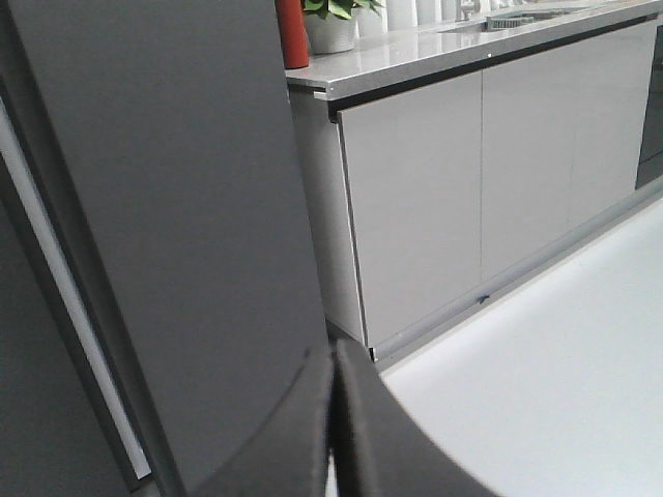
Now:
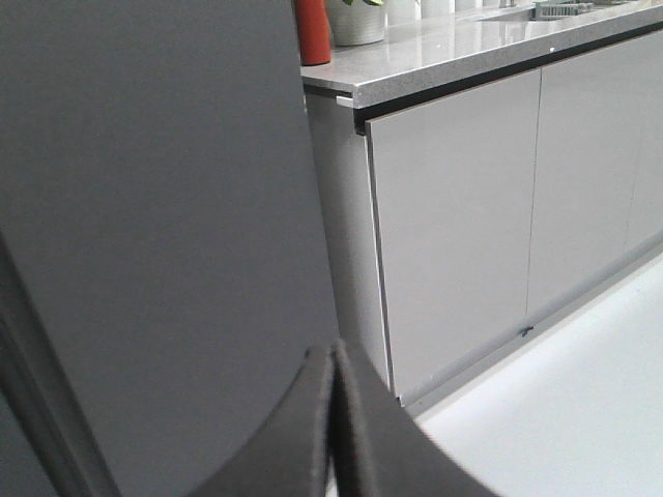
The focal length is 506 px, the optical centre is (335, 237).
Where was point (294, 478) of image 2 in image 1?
on the gripper
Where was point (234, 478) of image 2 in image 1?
on the gripper
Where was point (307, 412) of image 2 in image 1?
on the gripper
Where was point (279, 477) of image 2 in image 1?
on the gripper
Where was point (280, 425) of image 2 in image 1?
on the gripper
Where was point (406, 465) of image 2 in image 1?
on the gripper
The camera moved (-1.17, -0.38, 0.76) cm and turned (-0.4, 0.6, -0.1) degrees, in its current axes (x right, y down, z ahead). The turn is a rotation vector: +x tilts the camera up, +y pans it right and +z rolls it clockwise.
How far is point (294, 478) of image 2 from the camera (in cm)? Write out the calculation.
Same point in image 1: it moves with the camera, so can't triangulate
Estimated depth ≈ 6.5 cm
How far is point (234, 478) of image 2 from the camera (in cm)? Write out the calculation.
Same point in image 1: it moves with the camera, so can't triangulate
Estimated depth ≈ 6.5 cm
